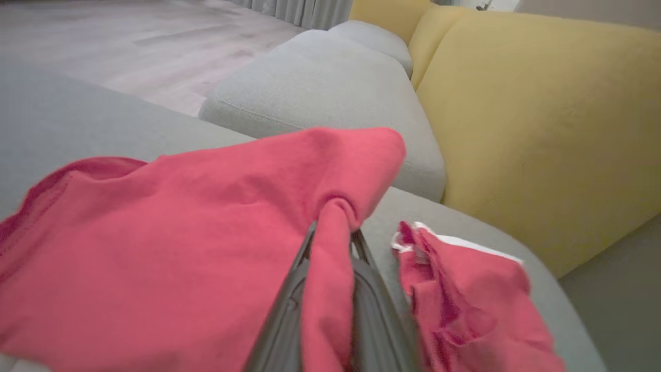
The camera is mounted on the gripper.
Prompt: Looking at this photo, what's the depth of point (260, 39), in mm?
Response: Approx. 2144 millimeters.

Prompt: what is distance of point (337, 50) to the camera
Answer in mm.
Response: Approx. 950 millimeters.

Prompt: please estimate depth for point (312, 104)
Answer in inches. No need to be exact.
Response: Approx. 21 inches.

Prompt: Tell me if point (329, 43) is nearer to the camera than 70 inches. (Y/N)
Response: Y.

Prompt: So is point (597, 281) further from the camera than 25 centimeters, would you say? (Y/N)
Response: Y.

